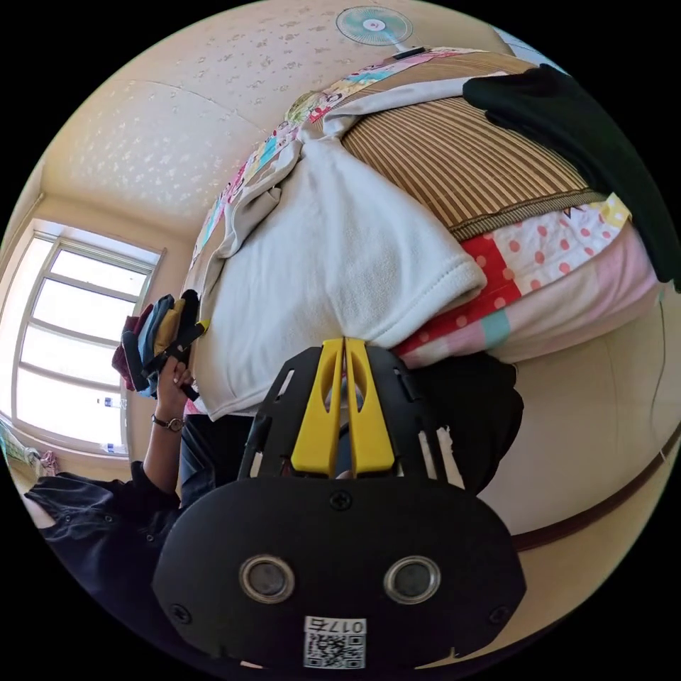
Input: Using depth, how far is the surface at (450, 204) from the surface at (181, 264) in mm? Leave out the unit.
Output: 2498
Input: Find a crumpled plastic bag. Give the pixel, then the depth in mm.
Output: Not in frame
Input: Measure the surface at (421, 202) to the hem at (394, 329), straight line. In mm, please. Leave out the unit.
Output: 145
